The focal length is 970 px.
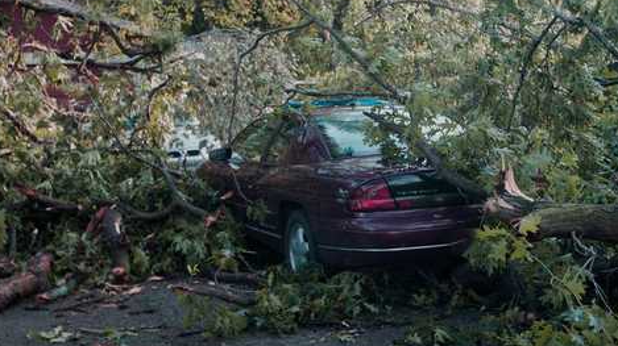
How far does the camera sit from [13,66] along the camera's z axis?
29.9 ft

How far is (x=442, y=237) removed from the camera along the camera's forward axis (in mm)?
7266

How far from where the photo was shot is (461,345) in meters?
6.35

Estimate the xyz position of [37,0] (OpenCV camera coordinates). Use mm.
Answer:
(-2618, -1667, 9393)

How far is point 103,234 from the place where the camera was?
894cm

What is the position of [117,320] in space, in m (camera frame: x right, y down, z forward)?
(-1.46, 1.12, 7.54)

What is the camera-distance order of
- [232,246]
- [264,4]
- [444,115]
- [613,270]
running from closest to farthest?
1. [613,270]
2. [444,115]
3. [232,246]
4. [264,4]

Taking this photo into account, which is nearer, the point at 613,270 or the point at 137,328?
the point at 613,270

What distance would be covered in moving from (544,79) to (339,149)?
201 cm

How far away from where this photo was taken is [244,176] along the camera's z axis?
9.06 metres

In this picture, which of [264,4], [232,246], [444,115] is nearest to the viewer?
[444,115]

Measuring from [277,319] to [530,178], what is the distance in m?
2.05

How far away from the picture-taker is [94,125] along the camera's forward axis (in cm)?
957

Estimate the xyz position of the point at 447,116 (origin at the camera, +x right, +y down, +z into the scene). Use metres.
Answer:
(1.01, -0.41, 7.06)

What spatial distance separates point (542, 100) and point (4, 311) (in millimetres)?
4488

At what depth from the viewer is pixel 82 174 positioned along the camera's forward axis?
962 cm

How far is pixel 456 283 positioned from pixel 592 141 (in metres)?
1.65

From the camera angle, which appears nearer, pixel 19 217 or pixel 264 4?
pixel 19 217

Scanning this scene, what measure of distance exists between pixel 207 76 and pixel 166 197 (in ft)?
4.15

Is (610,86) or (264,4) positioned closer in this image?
(610,86)

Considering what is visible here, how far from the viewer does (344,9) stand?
8.38 metres

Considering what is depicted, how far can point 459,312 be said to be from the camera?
7.15m

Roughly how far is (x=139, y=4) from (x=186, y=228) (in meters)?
2.32
